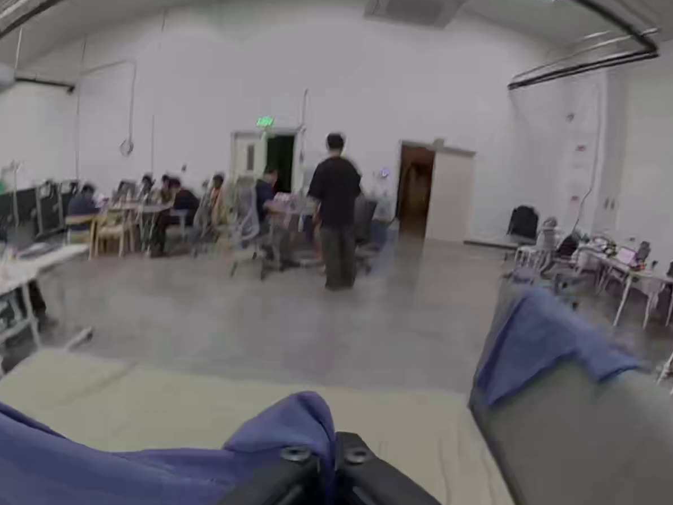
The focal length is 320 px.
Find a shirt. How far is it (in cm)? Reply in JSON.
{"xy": [334, 185], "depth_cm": 321.2}
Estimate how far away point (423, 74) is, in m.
5.493
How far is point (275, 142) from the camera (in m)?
6.215
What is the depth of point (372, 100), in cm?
579.8
